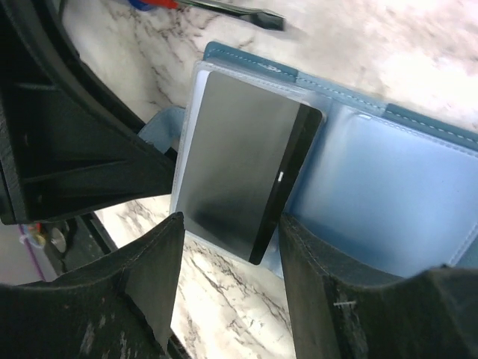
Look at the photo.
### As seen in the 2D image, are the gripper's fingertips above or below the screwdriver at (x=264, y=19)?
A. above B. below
B

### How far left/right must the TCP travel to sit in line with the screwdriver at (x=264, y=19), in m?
Right: 0.017 m.

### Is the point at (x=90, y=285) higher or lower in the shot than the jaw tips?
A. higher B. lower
B

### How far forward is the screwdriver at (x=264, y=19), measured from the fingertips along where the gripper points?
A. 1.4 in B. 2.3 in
B

